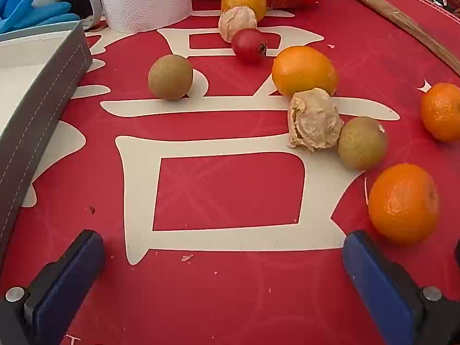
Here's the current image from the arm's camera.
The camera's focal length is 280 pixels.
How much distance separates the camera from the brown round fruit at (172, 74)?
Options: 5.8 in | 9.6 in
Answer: 5.8 in
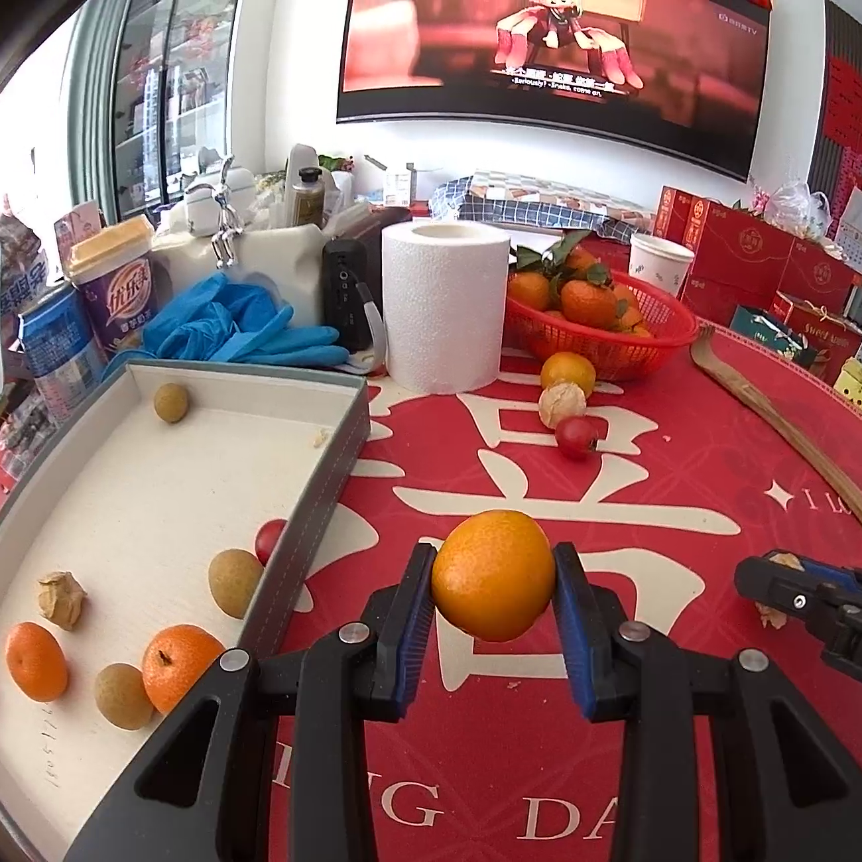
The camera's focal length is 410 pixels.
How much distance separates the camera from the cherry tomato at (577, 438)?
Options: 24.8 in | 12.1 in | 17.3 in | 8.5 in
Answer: 8.5 in
